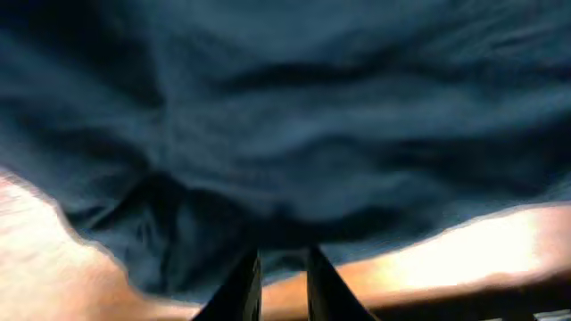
> In this picture, how far from the camera is the navy cloth seen at <294, 125>? No need to be exact.
approximately 12 cm
> Estimate how far from the lens pixel <433, 252> is. No need to be exact.
approximately 19 cm
> how far away is pixel <460, 292> from the camera in this shot
No need to be exact.
approximately 22 cm
> Looking at this photo, what's the depth of pixel <67, 115>? No need to be exact.
approximately 11 cm
> Which sits closer to the camera, pixel <496, 95> or pixel <418, 304>, in this frame?
pixel <496, 95>
